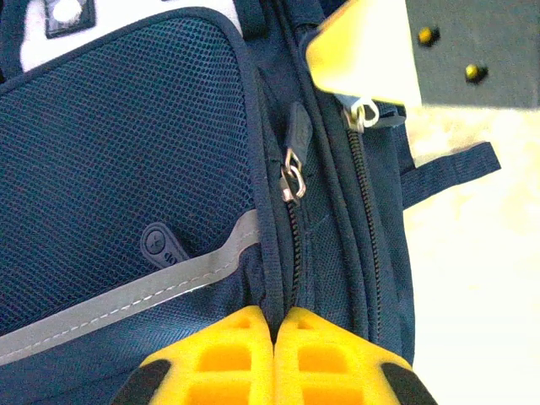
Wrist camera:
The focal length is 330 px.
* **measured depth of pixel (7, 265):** 121 mm.
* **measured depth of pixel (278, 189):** 95 mm.
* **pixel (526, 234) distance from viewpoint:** 258 mm.
